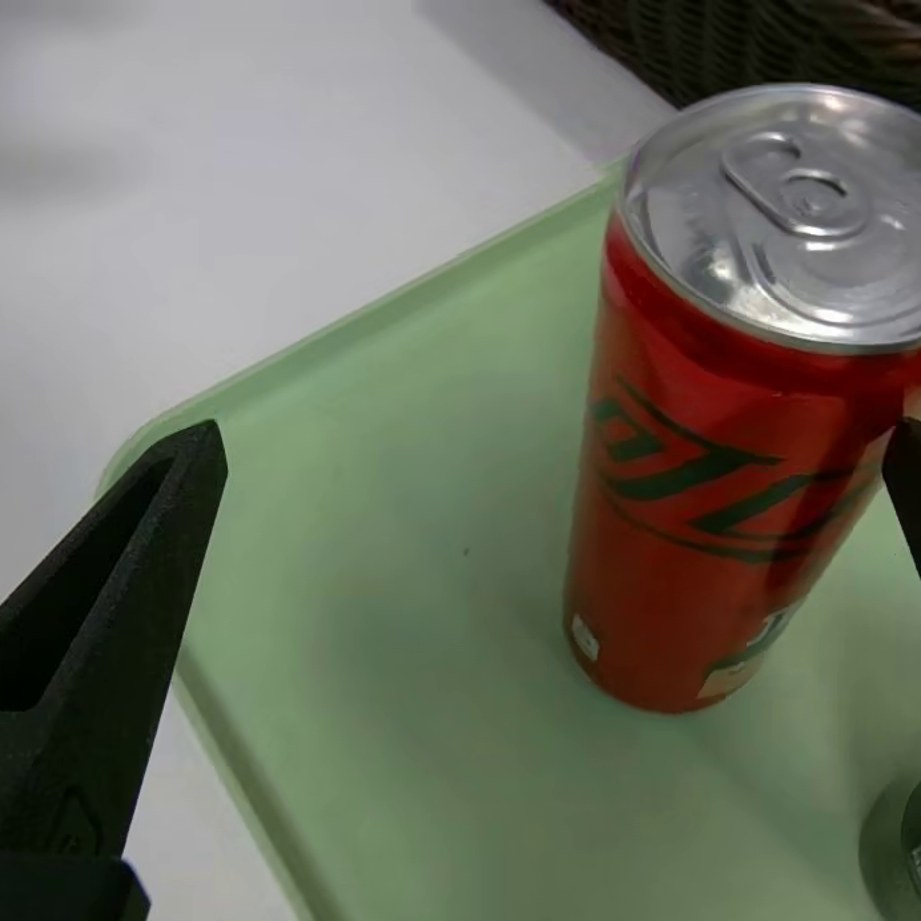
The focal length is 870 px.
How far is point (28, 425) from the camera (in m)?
0.282
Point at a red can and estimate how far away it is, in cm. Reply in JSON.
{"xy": [749, 441], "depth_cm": 13.0}
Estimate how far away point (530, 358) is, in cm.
29.3
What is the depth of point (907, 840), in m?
0.202
